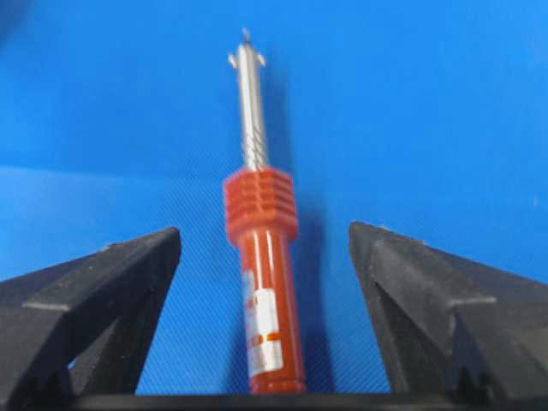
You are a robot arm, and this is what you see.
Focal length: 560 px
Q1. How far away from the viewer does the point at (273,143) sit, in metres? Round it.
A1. Maybe 0.23 metres.

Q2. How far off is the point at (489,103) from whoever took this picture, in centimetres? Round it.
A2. The camera is 23 centimetres from the point at (489,103).

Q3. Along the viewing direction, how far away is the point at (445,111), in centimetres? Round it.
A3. Its depth is about 23 centimetres.

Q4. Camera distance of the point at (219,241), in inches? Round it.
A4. Around 8 inches.

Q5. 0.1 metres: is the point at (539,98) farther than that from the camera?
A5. Yes

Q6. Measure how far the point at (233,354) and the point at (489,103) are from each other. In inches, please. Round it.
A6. approx 6 inches

